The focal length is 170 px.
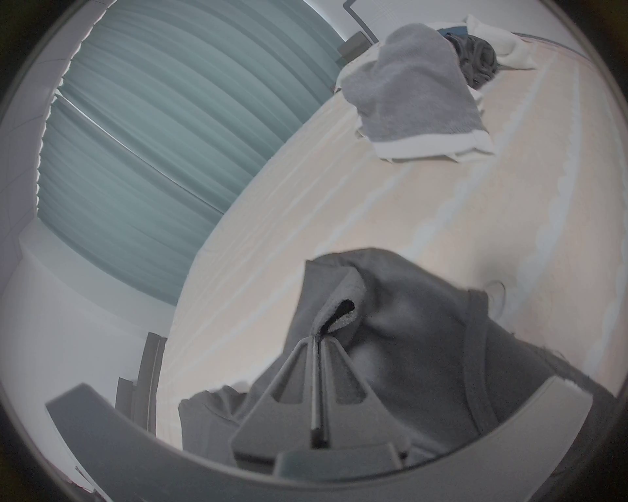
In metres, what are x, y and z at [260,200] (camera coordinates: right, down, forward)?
(-0.171, -0.164, 0.524)

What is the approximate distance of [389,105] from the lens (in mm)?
142

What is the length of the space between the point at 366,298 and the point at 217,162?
1435 mm

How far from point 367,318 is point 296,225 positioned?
0.193 metres

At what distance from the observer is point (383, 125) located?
0.165 metres

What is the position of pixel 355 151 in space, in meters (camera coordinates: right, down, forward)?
(0.072, -0.171, 0.262)

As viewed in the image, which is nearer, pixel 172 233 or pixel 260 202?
pixel 260 202

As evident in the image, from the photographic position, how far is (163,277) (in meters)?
1.542

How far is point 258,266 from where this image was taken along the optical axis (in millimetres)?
291

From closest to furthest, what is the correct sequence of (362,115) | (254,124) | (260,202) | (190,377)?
1. (362,115)
2. (190,377)
3. (260,202)
4. (254,124)

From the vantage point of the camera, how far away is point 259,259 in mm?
301

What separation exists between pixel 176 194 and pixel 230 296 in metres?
1.368

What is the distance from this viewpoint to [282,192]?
0.400 metres

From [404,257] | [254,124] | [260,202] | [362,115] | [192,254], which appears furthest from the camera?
[192,254]

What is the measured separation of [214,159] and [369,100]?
4.375ft

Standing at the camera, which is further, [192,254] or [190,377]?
[192,254]

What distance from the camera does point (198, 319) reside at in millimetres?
415

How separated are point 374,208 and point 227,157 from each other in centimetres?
134.1

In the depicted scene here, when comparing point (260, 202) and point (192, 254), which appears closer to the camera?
point (260, 202)

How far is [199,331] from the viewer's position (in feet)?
1.195

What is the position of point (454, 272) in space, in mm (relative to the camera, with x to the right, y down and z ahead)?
(94, 14, 93)

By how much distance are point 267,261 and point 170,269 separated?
6.420 feet

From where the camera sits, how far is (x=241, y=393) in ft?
0.509
